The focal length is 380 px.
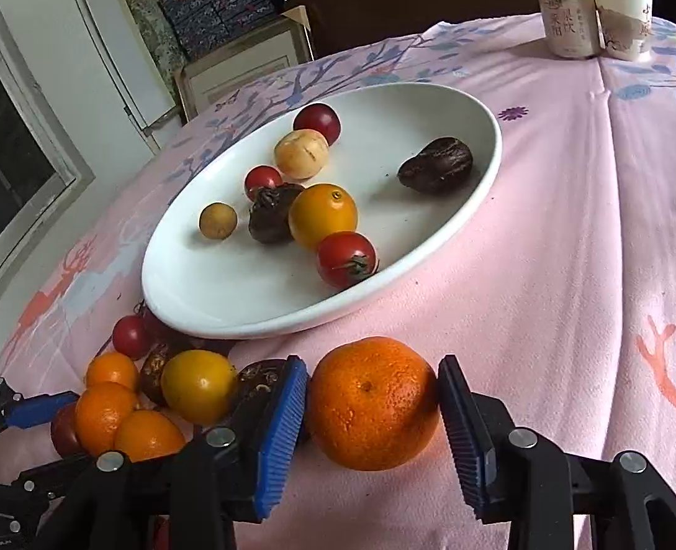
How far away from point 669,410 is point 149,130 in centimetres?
171.0

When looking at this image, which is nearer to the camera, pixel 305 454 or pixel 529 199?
pixel 305 454

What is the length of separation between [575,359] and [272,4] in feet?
4.981

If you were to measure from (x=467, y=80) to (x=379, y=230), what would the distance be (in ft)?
0.788

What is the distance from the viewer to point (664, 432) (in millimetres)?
88

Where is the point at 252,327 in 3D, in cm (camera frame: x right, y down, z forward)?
(-3.7, 2.2, 15.9)

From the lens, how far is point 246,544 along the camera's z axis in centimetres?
12.5

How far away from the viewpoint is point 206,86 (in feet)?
4.419

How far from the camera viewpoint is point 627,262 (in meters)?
0.139

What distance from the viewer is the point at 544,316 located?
0.144 meters

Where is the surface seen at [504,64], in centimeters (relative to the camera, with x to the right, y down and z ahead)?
(17.8, -23.1, 34.3)

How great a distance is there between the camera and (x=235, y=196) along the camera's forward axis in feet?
1.057

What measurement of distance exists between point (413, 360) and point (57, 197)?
5.039 feet

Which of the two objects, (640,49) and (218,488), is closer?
(218,488)

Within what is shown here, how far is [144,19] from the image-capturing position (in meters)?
1.218

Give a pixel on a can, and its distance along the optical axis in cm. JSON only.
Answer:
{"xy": [563, 17], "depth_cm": 27.9}

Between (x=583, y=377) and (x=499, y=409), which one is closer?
(x=499, y=409)

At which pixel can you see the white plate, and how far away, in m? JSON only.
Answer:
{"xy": [247, 292], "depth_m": 0.227}

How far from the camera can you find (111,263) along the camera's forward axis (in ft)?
1.212
